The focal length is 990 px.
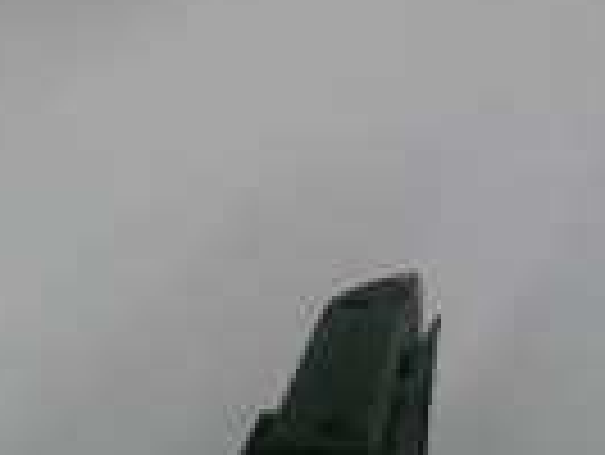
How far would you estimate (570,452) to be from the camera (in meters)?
0.193

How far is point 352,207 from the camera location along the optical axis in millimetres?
228

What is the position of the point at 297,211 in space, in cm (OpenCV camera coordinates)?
(0.0, -0.3, 22.9)

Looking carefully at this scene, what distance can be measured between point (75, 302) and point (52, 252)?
0.014 metres

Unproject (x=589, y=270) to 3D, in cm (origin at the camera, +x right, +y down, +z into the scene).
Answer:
(6.4, 1.0, 21.5)

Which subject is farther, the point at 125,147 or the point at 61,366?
the point at 125,147

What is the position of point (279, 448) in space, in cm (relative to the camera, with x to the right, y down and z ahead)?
(-0.2, 1.7, 7.5)

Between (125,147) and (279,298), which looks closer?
(279,298)

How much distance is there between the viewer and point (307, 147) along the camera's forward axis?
238mm

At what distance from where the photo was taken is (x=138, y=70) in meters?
0.254

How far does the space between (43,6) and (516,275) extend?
0.137 metres

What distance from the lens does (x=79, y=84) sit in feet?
0.828

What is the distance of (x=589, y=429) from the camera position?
0.195 meters

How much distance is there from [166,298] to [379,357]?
137mm

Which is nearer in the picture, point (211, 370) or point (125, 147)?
point (211, 370)

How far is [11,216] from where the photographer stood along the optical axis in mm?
233

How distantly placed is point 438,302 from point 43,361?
3.23 inches

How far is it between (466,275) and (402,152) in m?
0.036

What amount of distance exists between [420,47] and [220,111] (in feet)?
0.172

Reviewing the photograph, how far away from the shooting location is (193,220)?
0.229 metres

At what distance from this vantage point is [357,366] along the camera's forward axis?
85 mm
